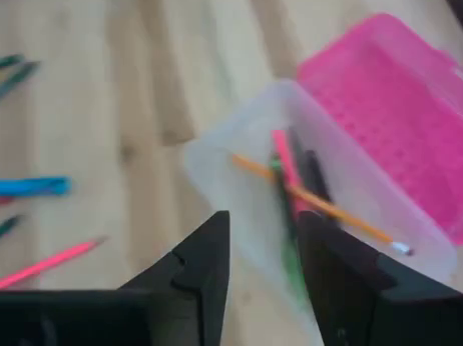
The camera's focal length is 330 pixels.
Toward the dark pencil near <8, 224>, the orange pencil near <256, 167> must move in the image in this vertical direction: down.
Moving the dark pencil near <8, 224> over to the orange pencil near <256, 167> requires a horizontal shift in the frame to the right.
